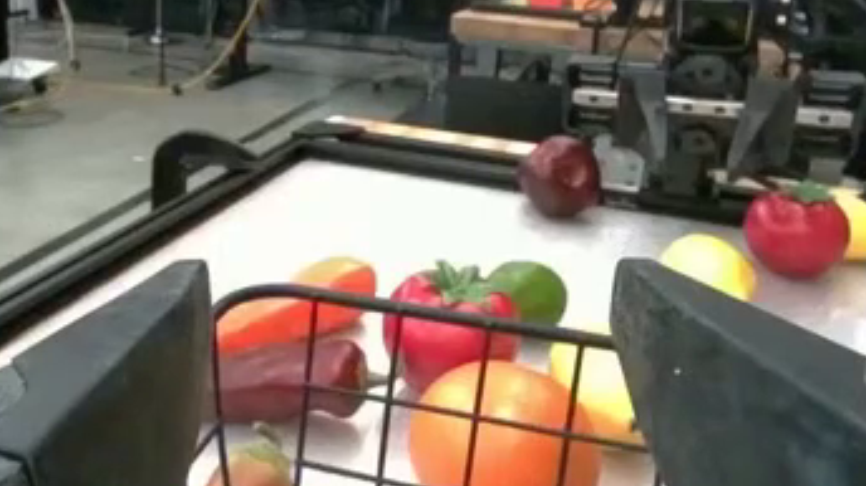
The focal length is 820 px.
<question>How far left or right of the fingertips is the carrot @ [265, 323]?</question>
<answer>Probably 5.2 cm to the left.</answer>
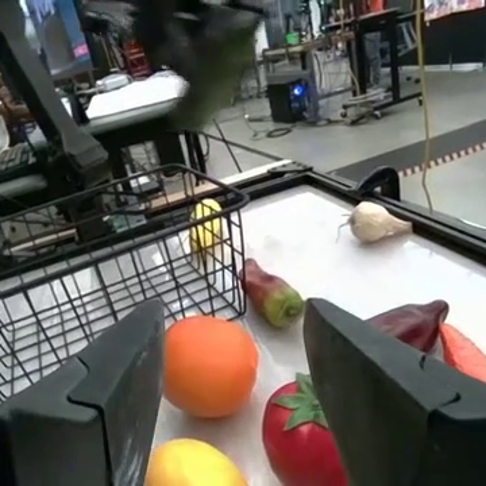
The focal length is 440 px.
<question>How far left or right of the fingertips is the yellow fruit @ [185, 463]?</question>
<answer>Probably 1.5 cm to the left.</answer>
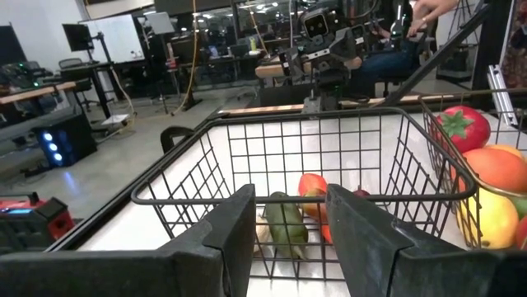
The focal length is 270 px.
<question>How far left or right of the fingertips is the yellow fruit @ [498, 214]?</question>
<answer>Probably 23.0 cm to the right.</answer>
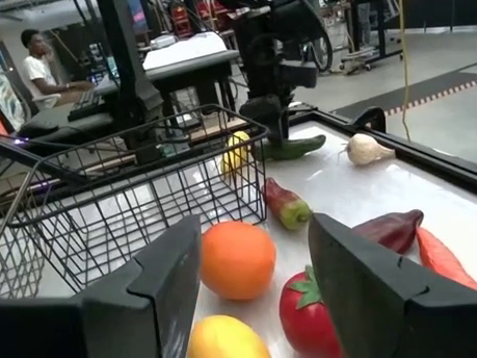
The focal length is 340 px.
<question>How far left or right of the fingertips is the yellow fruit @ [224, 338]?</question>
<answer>Probably 0.9 cm to the left.</answer>
